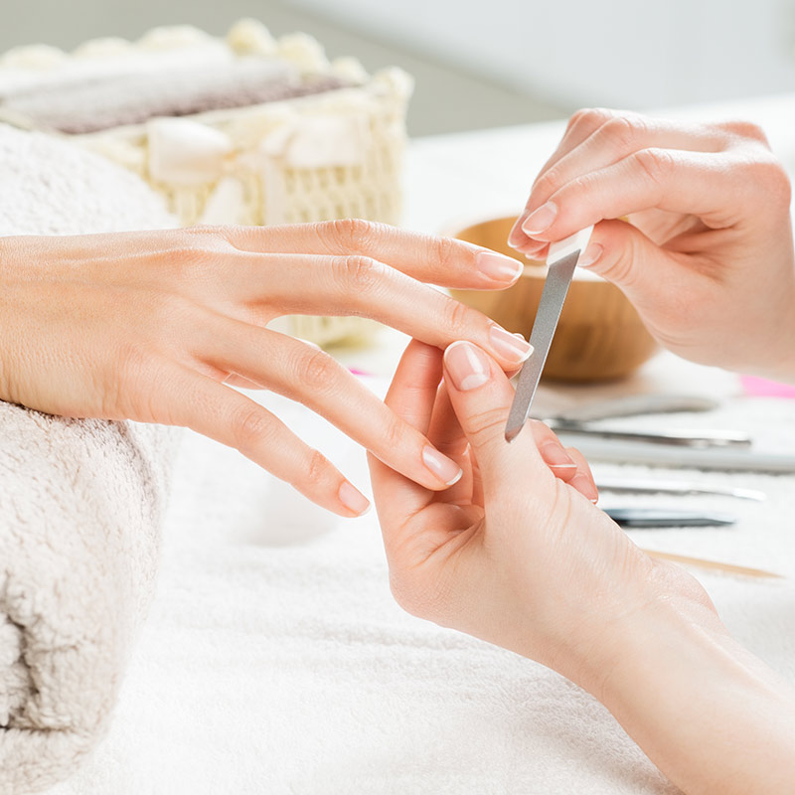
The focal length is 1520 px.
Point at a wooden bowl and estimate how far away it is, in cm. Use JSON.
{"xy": [581, 322], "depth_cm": 78.6}
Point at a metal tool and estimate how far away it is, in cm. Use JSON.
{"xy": [545, 324], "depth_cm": 56.3}
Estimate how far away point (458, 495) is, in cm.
58.0
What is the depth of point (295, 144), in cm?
83.7
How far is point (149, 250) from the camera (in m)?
0.543
